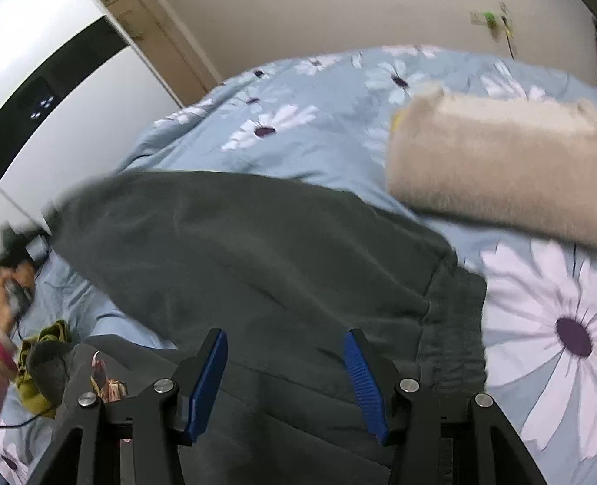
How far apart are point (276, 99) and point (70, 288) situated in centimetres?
70.0

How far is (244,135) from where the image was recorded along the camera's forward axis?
1.746 ft

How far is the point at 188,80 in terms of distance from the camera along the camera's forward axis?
93.69 inches

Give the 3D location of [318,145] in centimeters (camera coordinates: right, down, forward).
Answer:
(2.5, -11.8, 31.0)

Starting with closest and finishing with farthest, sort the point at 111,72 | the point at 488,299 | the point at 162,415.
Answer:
the point at 162,415
the point at 488,299
the point at 111,72

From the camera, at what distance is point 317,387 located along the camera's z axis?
0.136m

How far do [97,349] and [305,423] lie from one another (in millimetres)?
239

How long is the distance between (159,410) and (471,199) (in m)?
0.263

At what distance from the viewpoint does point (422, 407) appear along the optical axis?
0.060 meters

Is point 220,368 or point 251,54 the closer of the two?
point 220,368

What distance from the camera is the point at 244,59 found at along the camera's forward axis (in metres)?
2.065

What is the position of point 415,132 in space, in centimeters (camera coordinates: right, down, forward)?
(13.3, -12.7, 26.4)

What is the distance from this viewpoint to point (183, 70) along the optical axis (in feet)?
7.486

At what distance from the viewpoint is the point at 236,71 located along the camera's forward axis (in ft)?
7.466

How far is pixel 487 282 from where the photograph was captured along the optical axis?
18.0 centimetres

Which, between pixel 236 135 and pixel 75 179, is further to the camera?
pixel 75 179

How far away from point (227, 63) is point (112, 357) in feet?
9.428

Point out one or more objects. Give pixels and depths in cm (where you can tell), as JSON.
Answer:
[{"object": "folded beige fleece", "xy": [502, 176], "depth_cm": 19.2}, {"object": "waistband", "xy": [455, 328]}, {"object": "white-and-black wardrobe", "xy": [24, 98]}, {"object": "yellow-green garment", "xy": [28, 390]}, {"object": "blue flowered bedspread", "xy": [546, 315]}]
